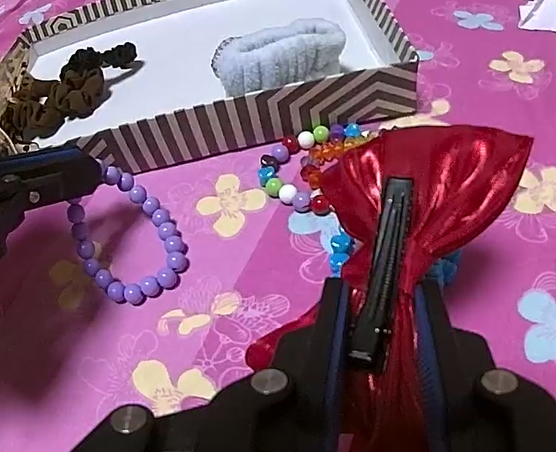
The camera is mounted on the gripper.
Camera-to-point (554, 193) range? Answer in a sentence. -> That's 207 mm.
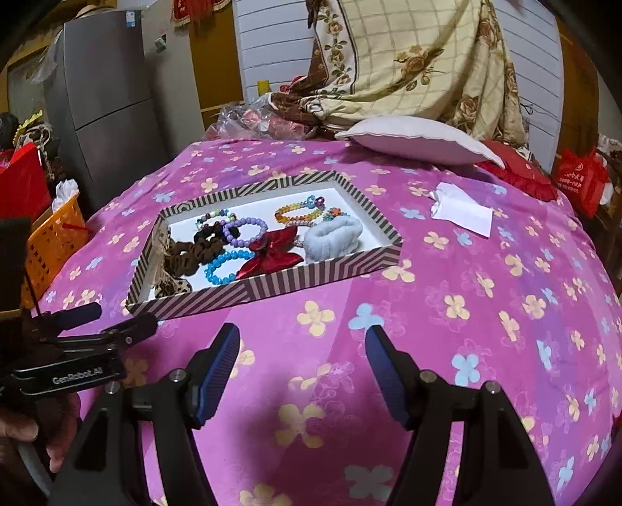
Camera-to-point (134, 358) range? Answer in a sentence. -> That's 206 mm.
